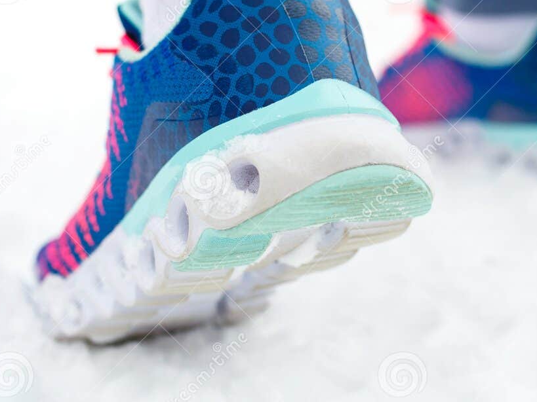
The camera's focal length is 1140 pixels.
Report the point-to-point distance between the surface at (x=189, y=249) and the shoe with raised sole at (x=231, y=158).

roughly 4.3 cm

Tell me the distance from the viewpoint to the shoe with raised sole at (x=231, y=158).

roughly 44.2 cm

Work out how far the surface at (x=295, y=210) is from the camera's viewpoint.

roughly 44.2 cm

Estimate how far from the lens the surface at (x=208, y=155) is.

roughly 45.0 cm

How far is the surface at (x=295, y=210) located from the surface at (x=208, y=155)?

roughly 4.1 cm

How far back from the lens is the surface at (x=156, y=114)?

roughly 50.1 cm

